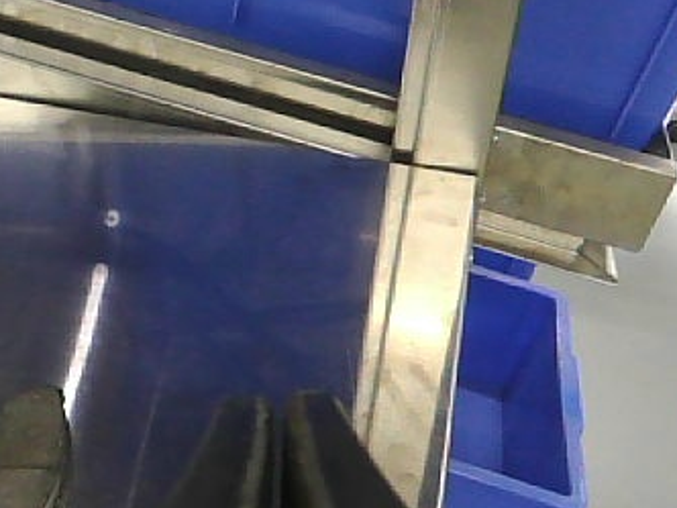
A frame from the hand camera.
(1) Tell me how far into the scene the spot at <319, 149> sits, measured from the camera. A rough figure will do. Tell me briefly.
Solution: Depth: 690 mm.
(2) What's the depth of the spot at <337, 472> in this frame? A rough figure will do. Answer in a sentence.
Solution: I'd say 98 mm.
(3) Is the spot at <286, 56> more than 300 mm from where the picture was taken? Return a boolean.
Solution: true
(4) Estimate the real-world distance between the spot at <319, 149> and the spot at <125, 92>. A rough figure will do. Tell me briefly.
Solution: 142 mm or so.
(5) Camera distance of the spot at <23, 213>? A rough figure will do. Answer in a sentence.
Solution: The camera is 584 mm from the spot at <23, 213>.
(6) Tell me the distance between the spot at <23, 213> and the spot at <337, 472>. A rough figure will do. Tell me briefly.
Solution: Best guess: 522 mm.
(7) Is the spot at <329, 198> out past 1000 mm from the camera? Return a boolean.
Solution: false
